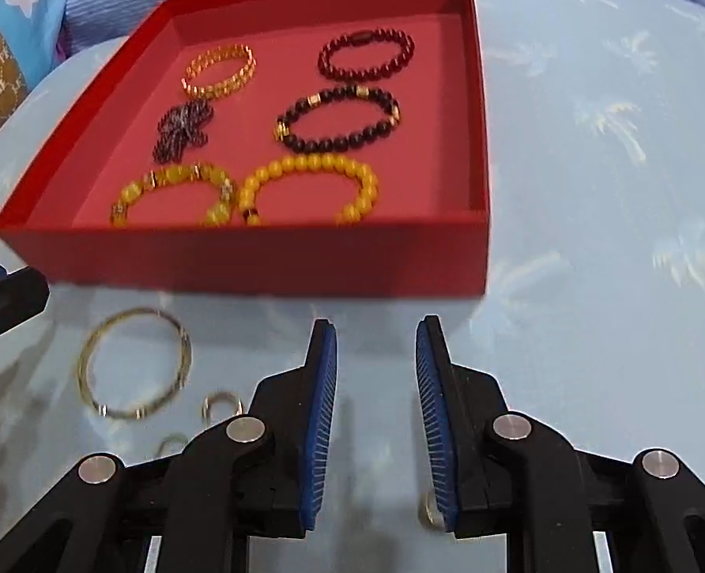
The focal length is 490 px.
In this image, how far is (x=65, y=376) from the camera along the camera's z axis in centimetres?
20.8

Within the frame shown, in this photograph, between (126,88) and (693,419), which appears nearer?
(693,419)

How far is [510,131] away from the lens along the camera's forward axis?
0.769 feet

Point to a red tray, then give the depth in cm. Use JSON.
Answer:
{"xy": [246, 265], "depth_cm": 18.8}

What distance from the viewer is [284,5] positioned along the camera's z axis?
1.051 feet

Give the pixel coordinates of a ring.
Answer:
(431,514)

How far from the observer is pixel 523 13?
0.296m

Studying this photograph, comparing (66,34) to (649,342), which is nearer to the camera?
(649,342)

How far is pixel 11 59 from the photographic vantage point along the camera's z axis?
376 millimetres

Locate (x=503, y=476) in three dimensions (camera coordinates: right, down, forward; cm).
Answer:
(2.4, 3.2, 7.5)

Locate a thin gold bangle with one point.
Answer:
(135, 372)

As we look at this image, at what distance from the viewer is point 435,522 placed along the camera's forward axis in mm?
150

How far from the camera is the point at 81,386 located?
0.204 metres

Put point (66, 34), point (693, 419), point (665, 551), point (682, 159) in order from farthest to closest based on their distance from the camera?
point (66, 34), point (682, 159), point (693, 419), point (665, 551)

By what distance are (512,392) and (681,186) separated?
13.4 cm

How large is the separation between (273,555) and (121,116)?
28.6cm

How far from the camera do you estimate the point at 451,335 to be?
0.185 meters

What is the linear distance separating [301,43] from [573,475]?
0.333 metres

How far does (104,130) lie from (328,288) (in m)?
0.204

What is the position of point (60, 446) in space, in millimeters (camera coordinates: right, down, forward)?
(-133, 78, 188)

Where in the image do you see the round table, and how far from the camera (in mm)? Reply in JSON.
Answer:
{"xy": [688, 277], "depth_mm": 171}
